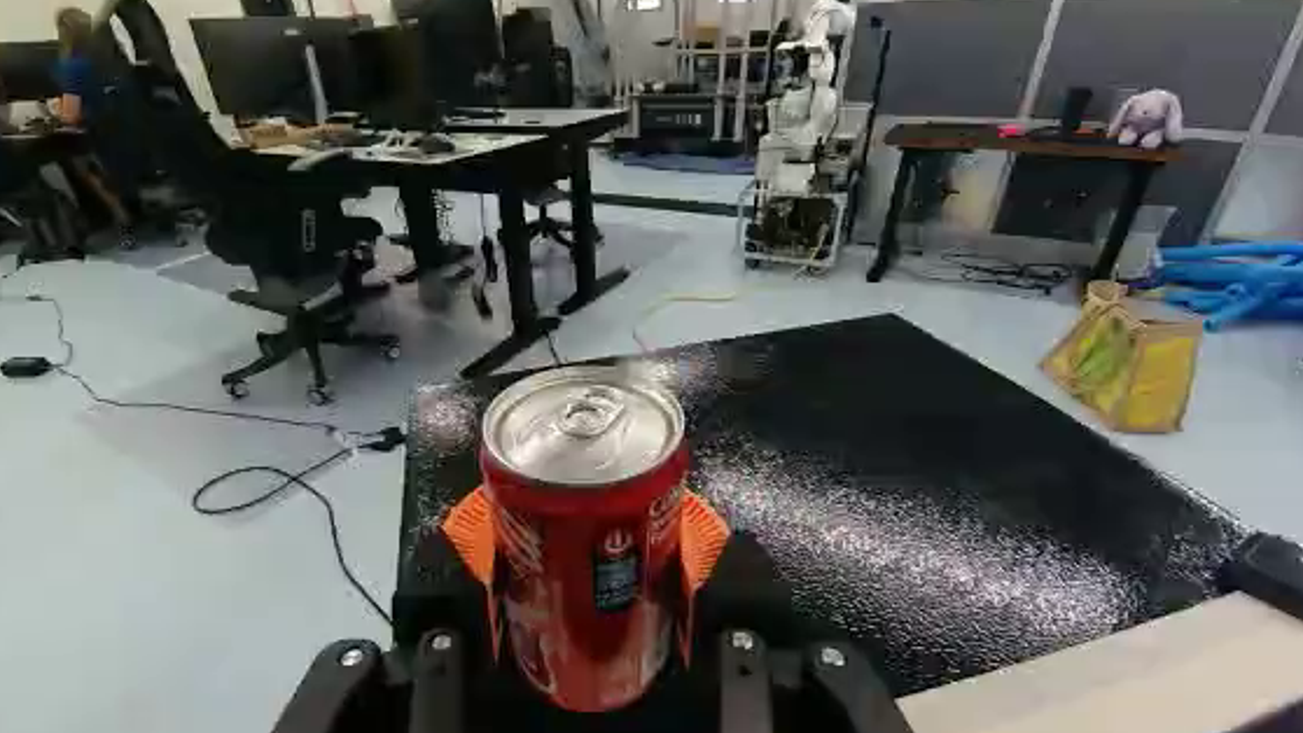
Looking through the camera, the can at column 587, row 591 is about 0.152 m away.
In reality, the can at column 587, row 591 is 0.051 m wide.
